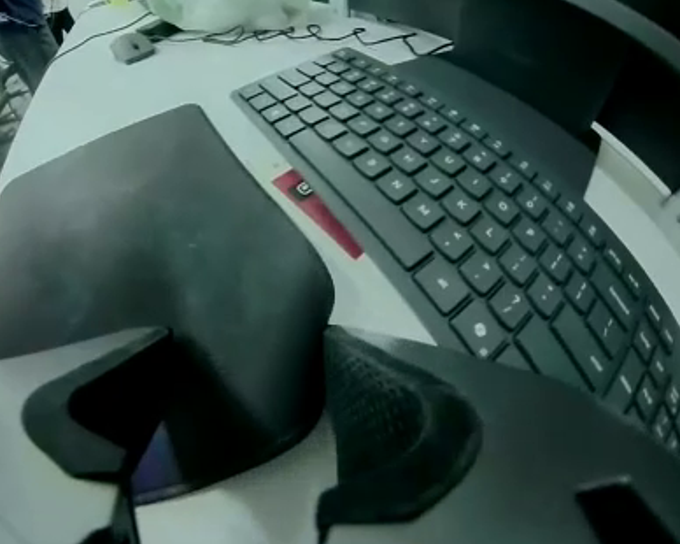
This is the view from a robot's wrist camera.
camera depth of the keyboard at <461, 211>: 5.4 in
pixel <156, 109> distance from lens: 6.9 in
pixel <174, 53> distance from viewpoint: 9.5 in
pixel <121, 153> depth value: 5.5 in
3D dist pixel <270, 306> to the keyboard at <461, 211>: 4.1 in
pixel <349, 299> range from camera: 5.1 in
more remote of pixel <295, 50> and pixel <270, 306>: pixel <295, 50>
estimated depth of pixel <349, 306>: 5.0 in
